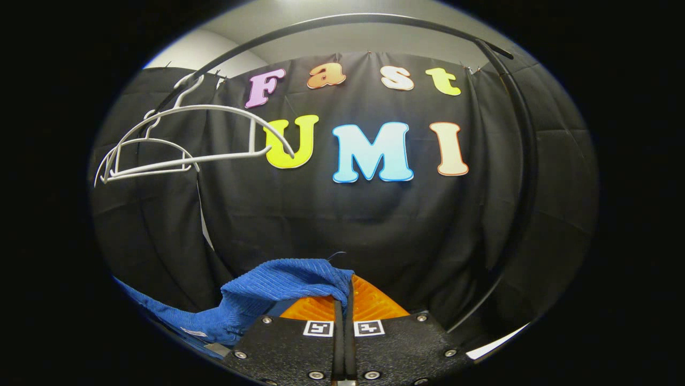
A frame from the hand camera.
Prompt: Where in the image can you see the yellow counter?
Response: I can't tell, because I don't see any yellow counter.

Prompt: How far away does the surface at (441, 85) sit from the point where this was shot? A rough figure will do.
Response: Looking through the camera, the surface at (441, 85) is about 616 millimeters away.

